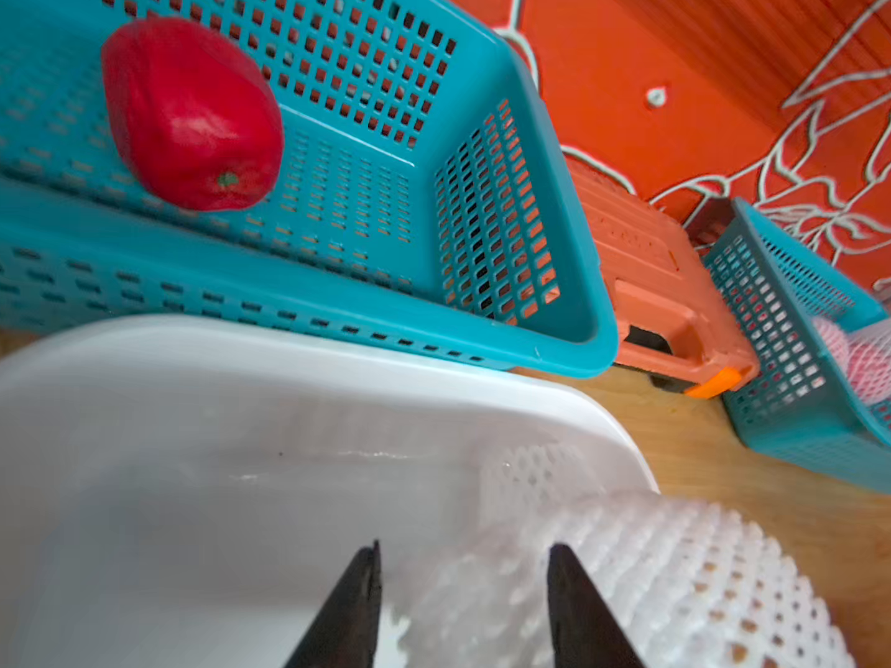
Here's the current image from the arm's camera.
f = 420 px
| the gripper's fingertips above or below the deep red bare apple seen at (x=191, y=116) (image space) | below |
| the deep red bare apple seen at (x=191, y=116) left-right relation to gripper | left |
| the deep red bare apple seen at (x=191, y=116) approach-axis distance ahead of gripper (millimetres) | 128 |
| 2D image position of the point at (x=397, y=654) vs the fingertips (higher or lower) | lower |
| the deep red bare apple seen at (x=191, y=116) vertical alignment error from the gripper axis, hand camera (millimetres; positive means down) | -83 |
